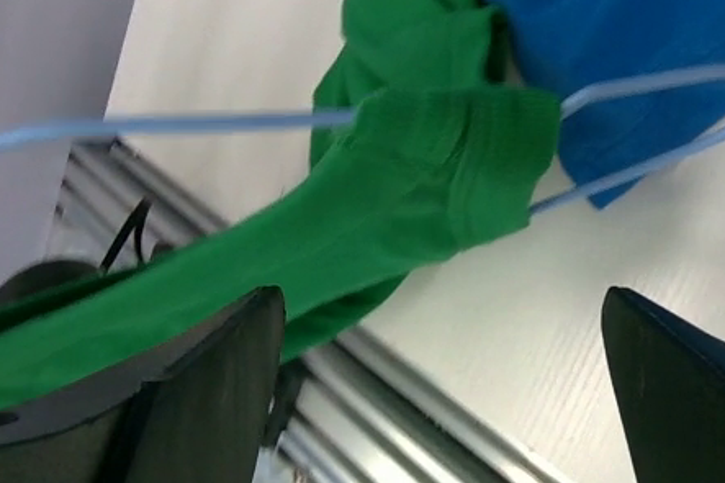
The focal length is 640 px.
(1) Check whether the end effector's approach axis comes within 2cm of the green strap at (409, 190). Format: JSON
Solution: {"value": true}
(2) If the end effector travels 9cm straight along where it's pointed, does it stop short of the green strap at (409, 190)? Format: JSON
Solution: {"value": false}
